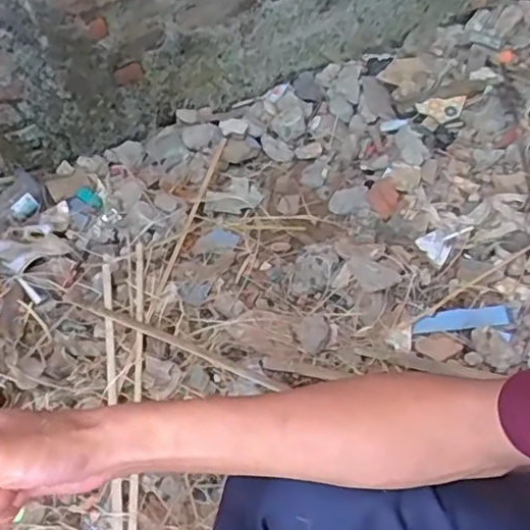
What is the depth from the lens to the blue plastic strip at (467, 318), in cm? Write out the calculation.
Edge pixels: (412, 325), (511, 315)
Actual size parallel to the image plane ≈ 19.0 cm
Size in the image = √((511 - 412)² + (325 - 315)²) = 100 px
Focal length ≈ 620 px
Distance from the camera = focal length × actual size / size in the image = 620 × 19.0 / 100 = 117.8 cm
